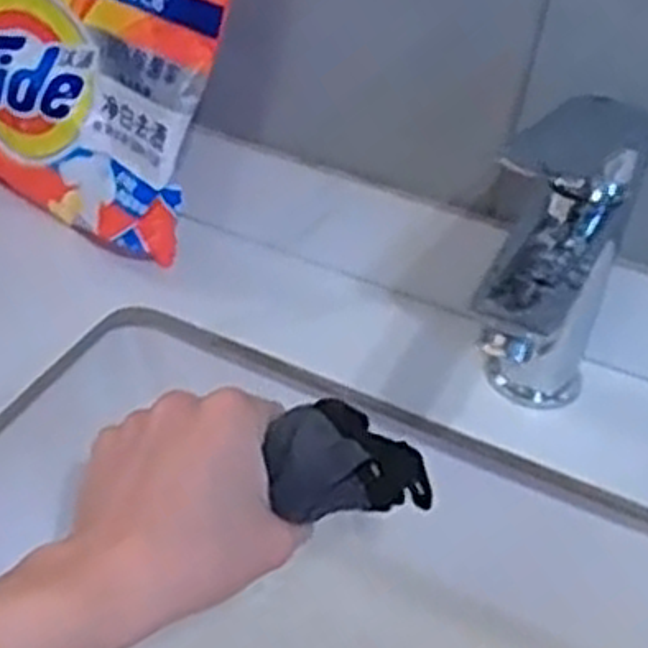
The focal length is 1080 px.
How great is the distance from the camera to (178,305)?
615 mm

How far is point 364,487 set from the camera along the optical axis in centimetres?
46.0

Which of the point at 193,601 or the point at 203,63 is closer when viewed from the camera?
the point at 193,601

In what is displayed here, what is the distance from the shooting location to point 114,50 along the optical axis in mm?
600

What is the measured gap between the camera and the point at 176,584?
1.388 ft

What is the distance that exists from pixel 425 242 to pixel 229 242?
0.124 m

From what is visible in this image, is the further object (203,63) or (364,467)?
(203,63)

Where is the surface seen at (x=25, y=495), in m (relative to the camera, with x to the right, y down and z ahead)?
(-0.166, 0.096, 0.586)

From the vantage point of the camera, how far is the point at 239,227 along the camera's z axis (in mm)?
664

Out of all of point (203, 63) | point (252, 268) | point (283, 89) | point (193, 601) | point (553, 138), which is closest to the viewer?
point (193, 601)

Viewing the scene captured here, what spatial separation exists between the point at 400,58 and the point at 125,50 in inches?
9.28

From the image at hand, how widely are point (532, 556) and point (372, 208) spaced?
0.687 ft

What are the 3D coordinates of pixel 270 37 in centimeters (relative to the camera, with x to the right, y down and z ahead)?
(-3.7, -19.7, 73.1)

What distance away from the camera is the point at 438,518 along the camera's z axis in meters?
0.618

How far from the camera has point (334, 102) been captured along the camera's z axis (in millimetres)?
770

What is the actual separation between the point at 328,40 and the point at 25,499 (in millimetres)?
368

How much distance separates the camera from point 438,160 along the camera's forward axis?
31.96 inches

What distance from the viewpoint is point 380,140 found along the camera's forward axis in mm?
796

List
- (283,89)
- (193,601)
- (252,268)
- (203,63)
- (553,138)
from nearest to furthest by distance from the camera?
(193,601), (553,138), (203,63), (252,268), (283,89)

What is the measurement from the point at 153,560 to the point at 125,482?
0.142 ft

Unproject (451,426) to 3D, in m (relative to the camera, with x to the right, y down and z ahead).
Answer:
(0.062, 0.051, 0.555)

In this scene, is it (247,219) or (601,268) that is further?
(247,219)

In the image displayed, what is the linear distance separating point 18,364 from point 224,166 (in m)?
0.187
